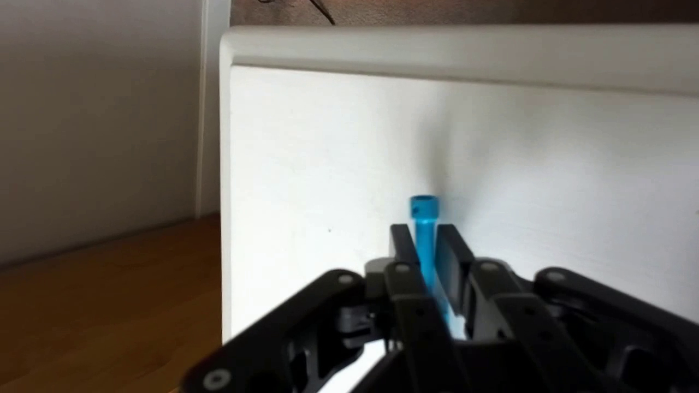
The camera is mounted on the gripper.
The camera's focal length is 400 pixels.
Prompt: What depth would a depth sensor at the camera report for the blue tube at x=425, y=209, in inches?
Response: 6.7 inches

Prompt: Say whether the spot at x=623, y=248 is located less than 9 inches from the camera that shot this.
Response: yes

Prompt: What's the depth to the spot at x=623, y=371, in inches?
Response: 4.0 inches

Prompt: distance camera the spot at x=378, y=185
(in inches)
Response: 7.9 inches

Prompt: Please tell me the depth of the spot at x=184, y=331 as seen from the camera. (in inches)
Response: 29.2 inches

